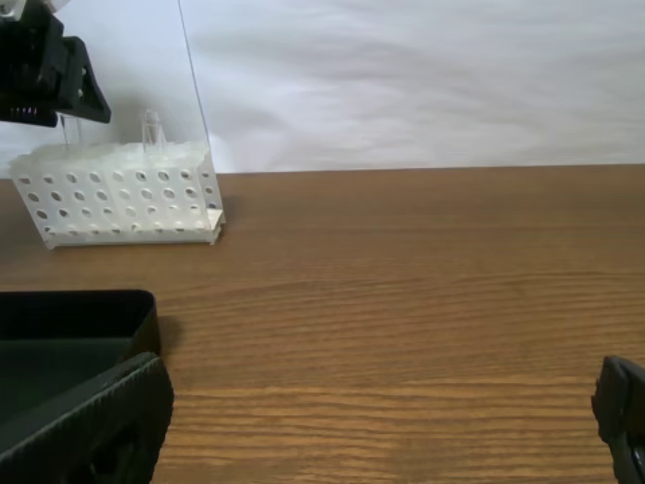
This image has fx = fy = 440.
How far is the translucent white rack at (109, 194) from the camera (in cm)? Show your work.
Physical size ≈ 19.1 cm
Edges: (15, 182), (214, 176)
Apparent size = √((214 − 15)² + (182 − 176)²) = 199 px
Distance from the camera = focal length × physical size / apparent size = 440 × 19.1 / 199 = 42.2 cm
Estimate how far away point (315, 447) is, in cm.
26.9
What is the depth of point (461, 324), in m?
0.360
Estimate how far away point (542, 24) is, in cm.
53.5
